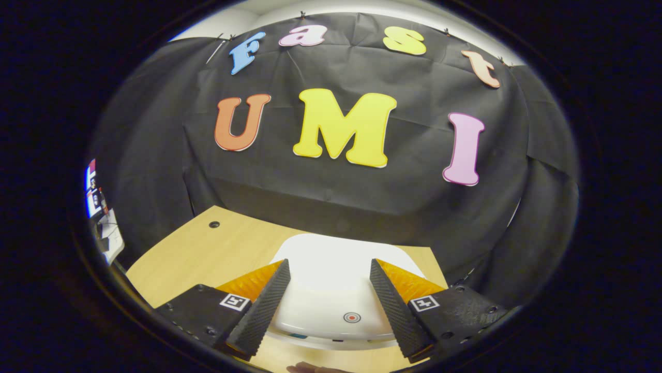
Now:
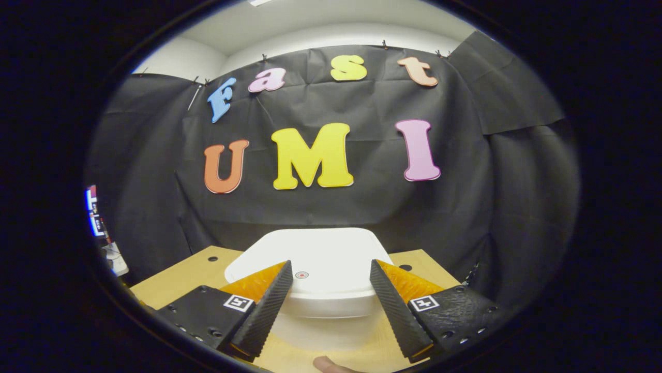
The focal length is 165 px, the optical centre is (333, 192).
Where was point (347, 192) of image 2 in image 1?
[376, 175]
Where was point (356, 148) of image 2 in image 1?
[398, 128]
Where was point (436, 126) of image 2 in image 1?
[490, 130]
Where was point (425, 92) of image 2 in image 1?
[486, 91]
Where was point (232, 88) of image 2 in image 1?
[260, 41]
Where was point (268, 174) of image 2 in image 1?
[288, 136]
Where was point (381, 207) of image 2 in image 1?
[408, 200]
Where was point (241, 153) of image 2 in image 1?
[260, 109]
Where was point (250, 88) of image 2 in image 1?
[281, 42]
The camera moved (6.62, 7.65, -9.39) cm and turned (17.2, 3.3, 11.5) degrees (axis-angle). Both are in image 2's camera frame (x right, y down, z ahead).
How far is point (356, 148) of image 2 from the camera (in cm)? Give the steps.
In image 1: (398, 128)
Lens distortion: too large to triangulate
Depth ≈ 67.2 cm
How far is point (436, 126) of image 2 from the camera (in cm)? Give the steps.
In image 1: (490, 130)
Lens distortion: too large to triangulate
Depth ≈ 58.4 cm
